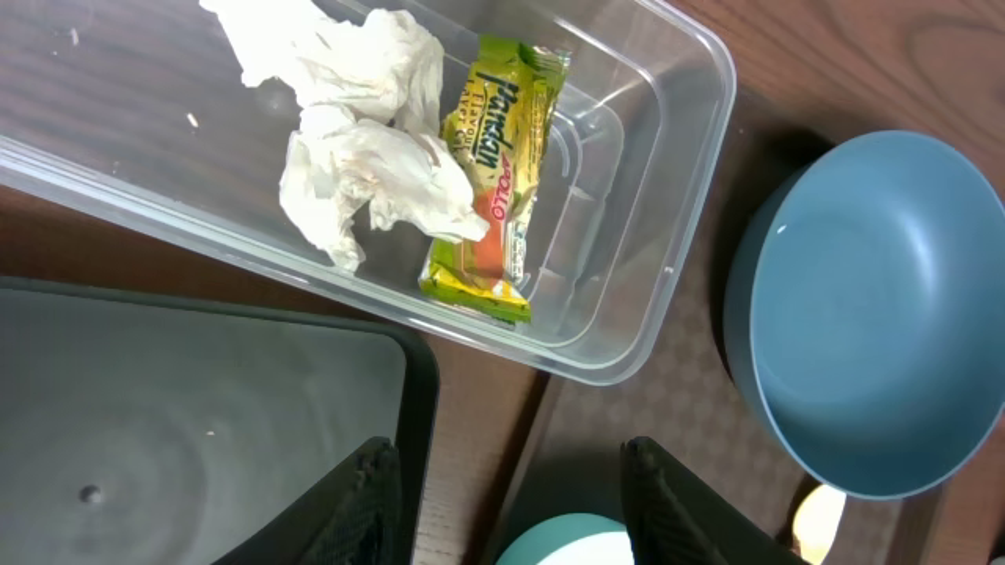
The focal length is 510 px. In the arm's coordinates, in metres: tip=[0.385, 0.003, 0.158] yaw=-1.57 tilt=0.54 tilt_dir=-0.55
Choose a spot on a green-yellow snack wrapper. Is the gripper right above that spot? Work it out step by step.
Green-yellow snack wrapper: at (497, 126)
Spot straight below the gripper: (403, 351)
Offset right in the picture ≈ 0.037 m
Offset up in the picture ≈ 0.105 m
Picture right, in the arm's axes = (cos(yaw), sin(yaw)) = (cos(-1.57), sin(-1.57)) = (0.001, -1.000)
Picture up, in the arm's axes = (-sin(yaw), cos(yaw)) = (1.000, 0.001)
Move = offset right · picture right + offset up · picture up = 0.037 · (0.001, -1.000) + 0.105 · (1.000, 0.001) = (0.105, -0.037) m
Goal = tip + move = (0.385, 0.003) + (0.105, -0.037) = (0.490, -0.034) m
Length of the move = √(0.105² + (-0.037)²) = 0.111 m
Lined up (within 0.02 m)? 0.111 ≥ 0.02, so no
